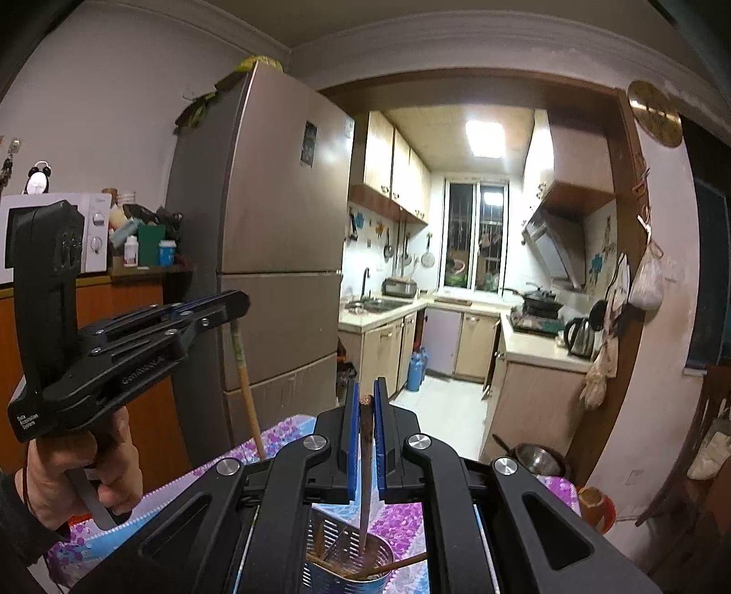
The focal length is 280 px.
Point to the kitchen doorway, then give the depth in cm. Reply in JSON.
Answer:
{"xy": [457, 389], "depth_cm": 258.5}

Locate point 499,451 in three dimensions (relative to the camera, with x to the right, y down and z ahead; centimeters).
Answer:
(74.7, 84.4, 126.6)

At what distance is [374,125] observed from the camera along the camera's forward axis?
1.754 m

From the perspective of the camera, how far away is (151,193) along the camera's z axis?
905mm

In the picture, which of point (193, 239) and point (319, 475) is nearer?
point (319, 475)

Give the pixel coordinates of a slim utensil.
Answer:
(366, 481)

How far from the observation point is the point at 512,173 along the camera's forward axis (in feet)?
8.798

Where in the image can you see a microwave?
(97, 234)

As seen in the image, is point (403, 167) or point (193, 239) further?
point (403, 167)

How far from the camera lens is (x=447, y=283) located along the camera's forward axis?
3.342 meters

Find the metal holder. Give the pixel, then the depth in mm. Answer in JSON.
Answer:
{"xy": [388, 550], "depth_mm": 217}

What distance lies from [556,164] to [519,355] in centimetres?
98.6

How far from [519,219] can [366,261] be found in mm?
1840

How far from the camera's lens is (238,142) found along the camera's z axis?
0.652 meters

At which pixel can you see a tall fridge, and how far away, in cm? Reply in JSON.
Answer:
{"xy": [278, 229], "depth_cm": 84.0}

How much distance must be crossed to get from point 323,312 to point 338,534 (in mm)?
881

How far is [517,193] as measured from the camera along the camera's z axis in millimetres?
2787

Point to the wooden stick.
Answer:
[248, 398]

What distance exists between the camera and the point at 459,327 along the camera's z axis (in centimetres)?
273.0

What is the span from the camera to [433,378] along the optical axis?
2849 millimetres

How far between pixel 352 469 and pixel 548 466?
5.104 feet

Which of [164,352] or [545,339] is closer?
[164,352]

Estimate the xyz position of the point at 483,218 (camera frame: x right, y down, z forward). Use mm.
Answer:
(1394, -940, 3077)
